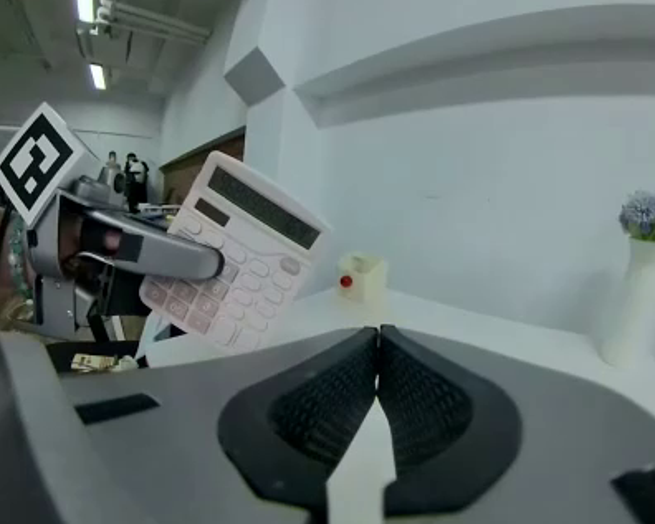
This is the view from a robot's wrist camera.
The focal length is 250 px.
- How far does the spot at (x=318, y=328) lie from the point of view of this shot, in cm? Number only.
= 55.6
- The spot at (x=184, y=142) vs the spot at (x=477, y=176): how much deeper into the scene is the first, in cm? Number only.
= 212.1
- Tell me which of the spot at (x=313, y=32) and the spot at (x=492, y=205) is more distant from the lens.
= spot at (x=313, y=32)
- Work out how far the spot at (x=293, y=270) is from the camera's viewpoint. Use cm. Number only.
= 19.9
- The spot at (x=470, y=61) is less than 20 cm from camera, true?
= no
